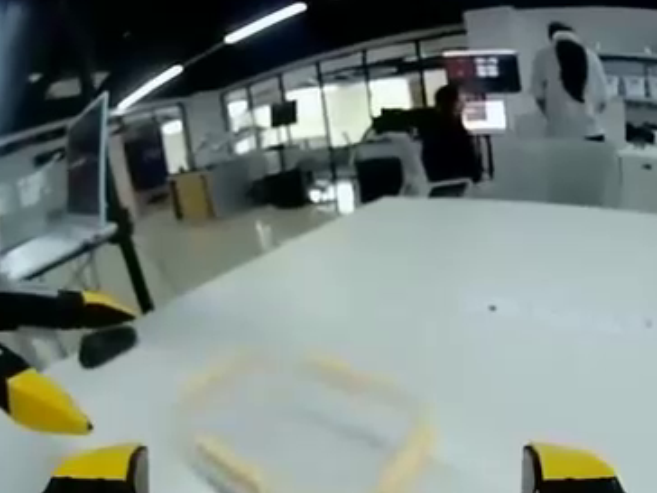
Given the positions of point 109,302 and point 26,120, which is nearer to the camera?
point 109,302

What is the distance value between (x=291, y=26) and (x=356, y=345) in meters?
5.693

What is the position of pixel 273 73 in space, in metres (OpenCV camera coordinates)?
(-0.816, -2.595, 5.267)

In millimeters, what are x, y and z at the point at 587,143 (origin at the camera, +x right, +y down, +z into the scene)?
(907, -378, 1092)

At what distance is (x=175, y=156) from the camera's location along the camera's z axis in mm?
5238

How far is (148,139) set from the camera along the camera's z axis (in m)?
5.042

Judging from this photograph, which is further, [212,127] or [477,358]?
[212,127]

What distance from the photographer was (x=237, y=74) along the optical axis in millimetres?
5293

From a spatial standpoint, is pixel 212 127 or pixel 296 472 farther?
pixel 212 127

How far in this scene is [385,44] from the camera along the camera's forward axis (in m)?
4.946

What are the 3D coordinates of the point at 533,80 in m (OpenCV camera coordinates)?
(1.356, -1.131, 2.123)

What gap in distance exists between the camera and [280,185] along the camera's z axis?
497.6 centimetres

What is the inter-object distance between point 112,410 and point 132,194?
5.384 m

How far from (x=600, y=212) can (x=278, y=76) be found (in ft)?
17.082

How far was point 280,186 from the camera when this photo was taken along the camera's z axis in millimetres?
4977

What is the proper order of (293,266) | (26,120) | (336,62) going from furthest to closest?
(336,62) → (26,120) → (293,266)

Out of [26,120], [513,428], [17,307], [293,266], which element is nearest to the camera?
[17,307]

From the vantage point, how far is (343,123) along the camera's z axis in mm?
5273

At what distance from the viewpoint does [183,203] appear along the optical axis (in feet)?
16.208

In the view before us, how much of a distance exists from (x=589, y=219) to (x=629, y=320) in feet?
1.584

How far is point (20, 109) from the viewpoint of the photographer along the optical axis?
11.451ft

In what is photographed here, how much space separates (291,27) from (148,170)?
2.954 m
